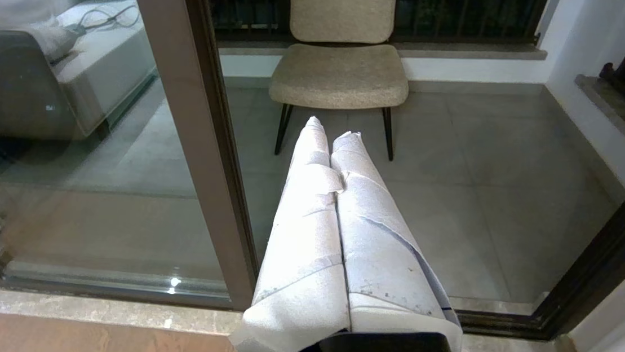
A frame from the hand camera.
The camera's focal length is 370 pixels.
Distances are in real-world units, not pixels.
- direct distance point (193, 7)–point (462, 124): 1.83 metres
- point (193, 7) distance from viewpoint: 0.58 metres
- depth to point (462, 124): 2.08 metres
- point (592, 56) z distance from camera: 1.85 metres
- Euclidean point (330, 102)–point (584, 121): 1.30 metres
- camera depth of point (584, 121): 1.86 metres
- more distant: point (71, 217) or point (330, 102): Point (330, 102)
